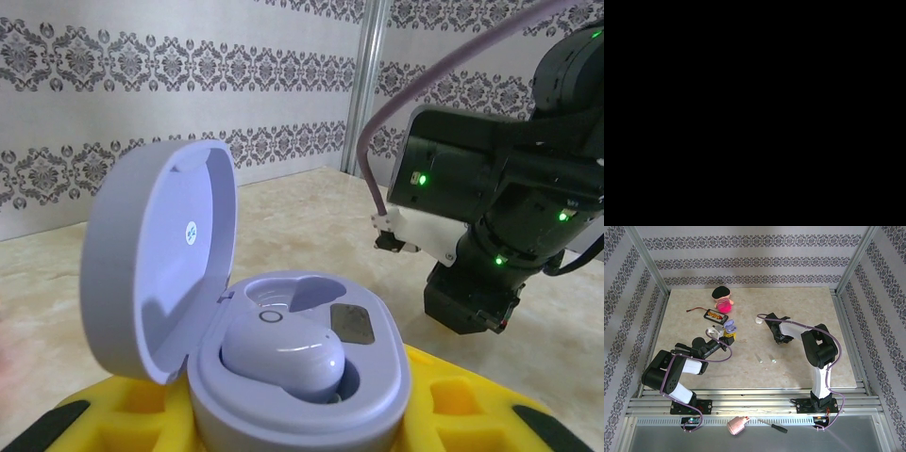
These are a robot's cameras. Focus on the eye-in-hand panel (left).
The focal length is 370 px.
**Question:** Does the camera see the open lilac charging case at (302, 378) from a shorter distance than the point at (59, 304)? Reply YES or NO.
**Answer:** YES

**Question:** Does the camera see the point at (19, 156) from a shorter distance than the point at (440, 227)? Reply YES or NO.
**Answer:** NO

**Question:** Does the camera see the point at (168, 307) from a shorter distance than the point at (114, 160)? Reply YES or NO.
**Answer:** YES

**Question:** Does the camera see the point at (154, 91) from a shorter distance than the point at (461, 124)? Reply YES or NO.
**Answer:** NO

**Question:** Kindly provide the distance between the open lilac charging case at (302, 378) and the point at (168, 307). Answer in centimeters. Roughly is fine. Use a full sentence.
**Answer:** As the crow flies, the open lilac charging case at (302, 378) to the point at (168, 307) is 3 cm.

**Question:** Quick check: how far is the point at (154, 91) from the point at (440, 227)? Answer in centimeters. Roughly is fine. Use a full sentence.
**Answer:** A straight line from the point at (154, 91) to the point at (440, 227) would be 42 cm long.

